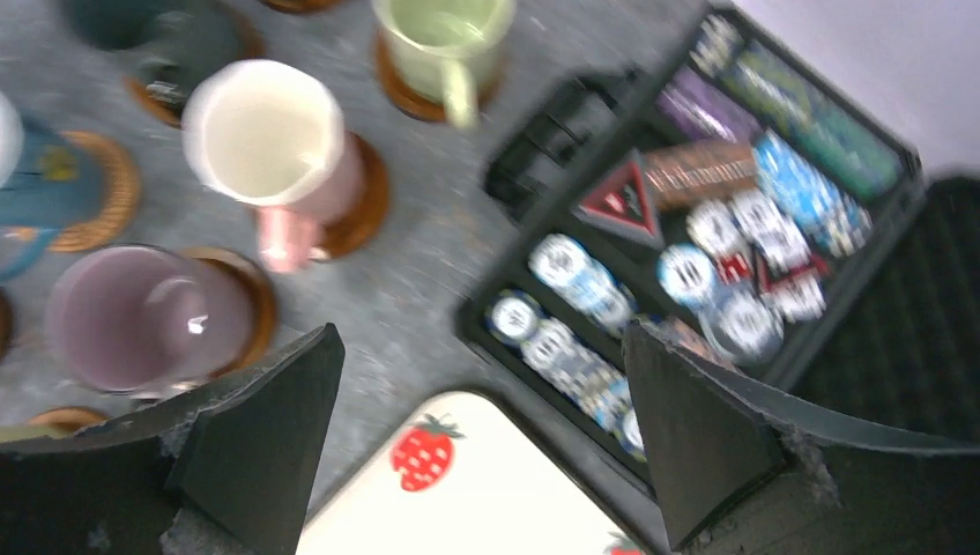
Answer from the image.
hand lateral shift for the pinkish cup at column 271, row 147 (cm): left: 12.6
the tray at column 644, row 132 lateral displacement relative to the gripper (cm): right: 11.7
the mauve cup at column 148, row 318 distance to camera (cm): 35.5
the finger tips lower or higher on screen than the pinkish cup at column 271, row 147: lower
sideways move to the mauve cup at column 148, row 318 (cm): left: 24.1
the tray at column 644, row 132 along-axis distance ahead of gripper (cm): 23.6
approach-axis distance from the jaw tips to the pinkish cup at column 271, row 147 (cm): 16.4
